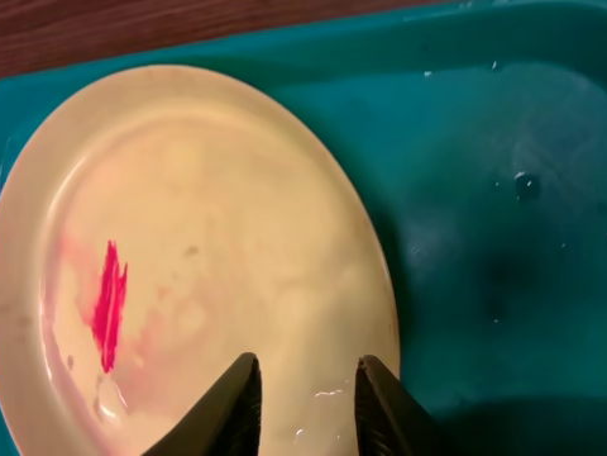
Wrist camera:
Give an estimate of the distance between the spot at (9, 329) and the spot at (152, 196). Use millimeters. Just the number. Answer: 101
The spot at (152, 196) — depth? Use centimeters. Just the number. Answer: 16.6
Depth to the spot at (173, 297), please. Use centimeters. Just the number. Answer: 16.4
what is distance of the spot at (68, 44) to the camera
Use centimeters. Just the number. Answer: 19.5
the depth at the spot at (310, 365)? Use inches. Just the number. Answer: 5.5
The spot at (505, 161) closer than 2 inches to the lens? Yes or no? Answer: no
